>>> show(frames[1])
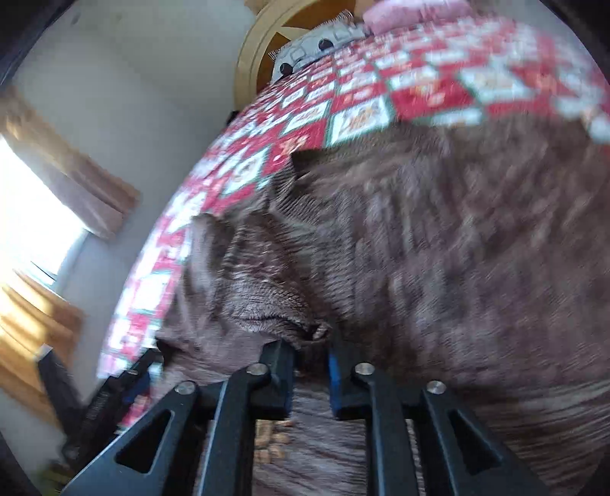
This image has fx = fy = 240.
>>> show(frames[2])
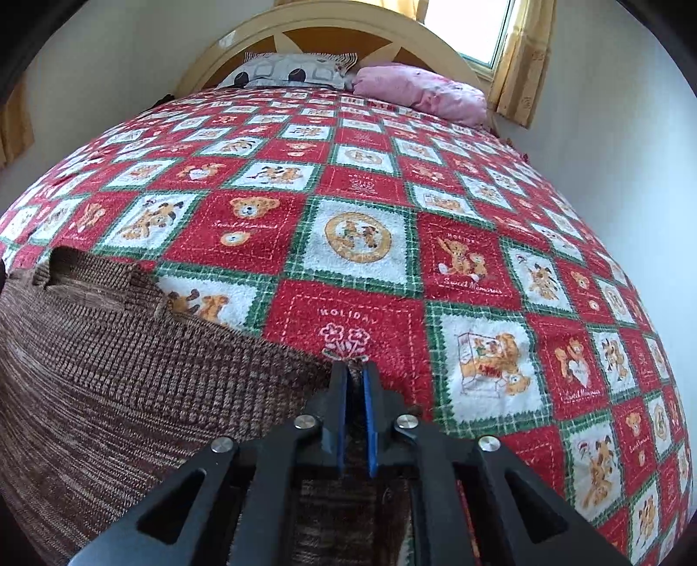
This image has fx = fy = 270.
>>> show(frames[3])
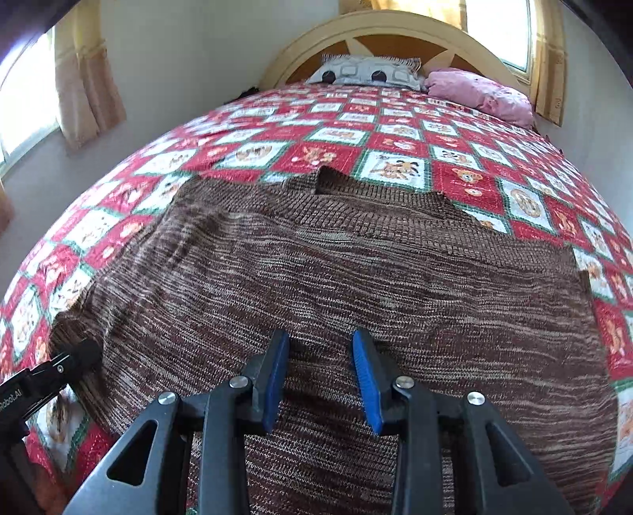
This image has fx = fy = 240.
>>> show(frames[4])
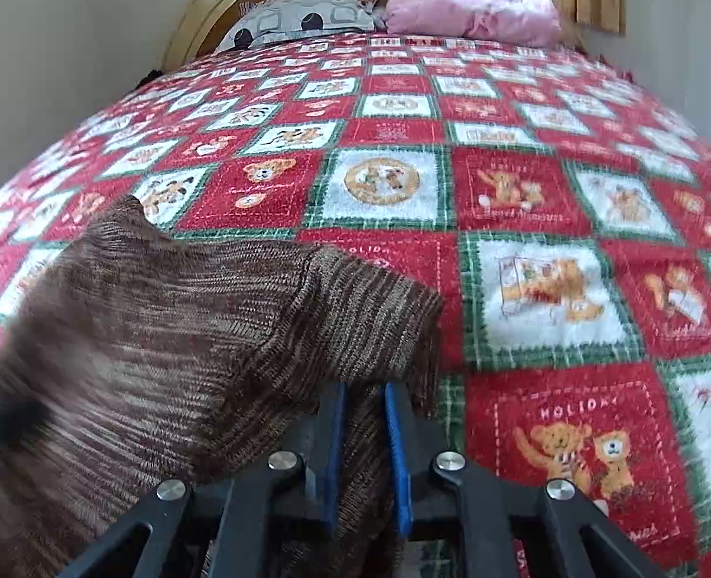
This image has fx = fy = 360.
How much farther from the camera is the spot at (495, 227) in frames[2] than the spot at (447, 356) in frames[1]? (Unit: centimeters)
17.3 cm

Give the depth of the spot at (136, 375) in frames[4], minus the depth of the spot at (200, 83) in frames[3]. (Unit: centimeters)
-115.7 cm

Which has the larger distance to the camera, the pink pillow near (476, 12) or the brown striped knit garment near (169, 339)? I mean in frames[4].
the pink pillow

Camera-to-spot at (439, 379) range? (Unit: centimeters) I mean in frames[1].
around 7.9 cm

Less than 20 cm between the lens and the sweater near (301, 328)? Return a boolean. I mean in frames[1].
true

